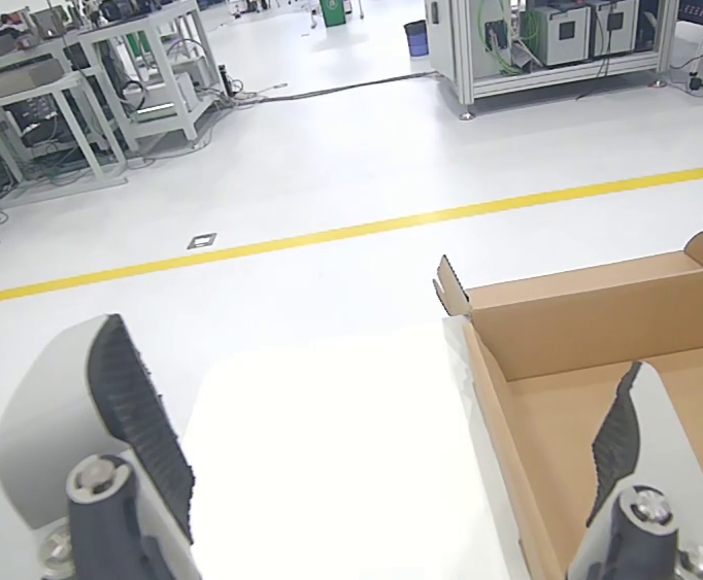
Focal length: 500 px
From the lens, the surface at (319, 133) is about 3.29 m away.
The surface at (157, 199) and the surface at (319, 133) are 1.10 m apart.
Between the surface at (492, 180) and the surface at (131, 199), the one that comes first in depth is the surface at (492, 180).
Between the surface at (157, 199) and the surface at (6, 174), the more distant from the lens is the surface at (6, 174).
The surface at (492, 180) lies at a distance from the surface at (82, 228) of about 2.16 m.
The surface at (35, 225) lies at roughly 2.93 m from the camera.
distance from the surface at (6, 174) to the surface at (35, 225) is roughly 1.09 m
